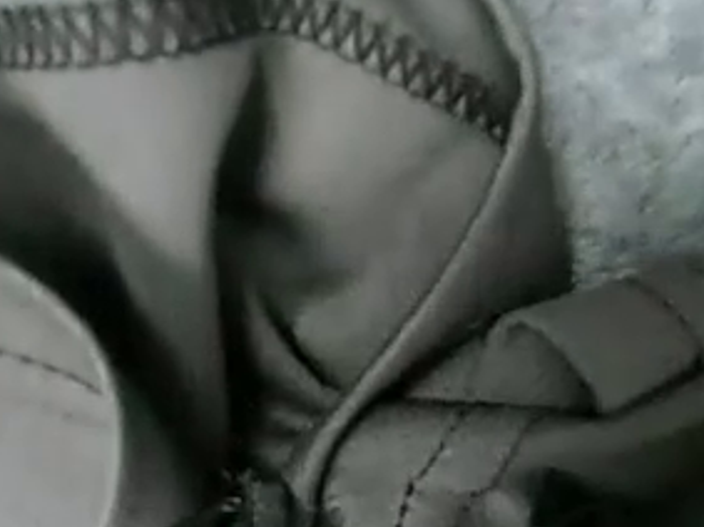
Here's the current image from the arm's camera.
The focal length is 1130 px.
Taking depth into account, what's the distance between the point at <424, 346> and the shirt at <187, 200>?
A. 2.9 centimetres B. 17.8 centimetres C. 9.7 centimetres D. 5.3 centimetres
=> A
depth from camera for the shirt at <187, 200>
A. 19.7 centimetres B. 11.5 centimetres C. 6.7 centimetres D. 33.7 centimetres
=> B
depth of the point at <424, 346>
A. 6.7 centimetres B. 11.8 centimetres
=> B
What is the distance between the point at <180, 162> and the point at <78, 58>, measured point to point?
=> 1.4 centimetres
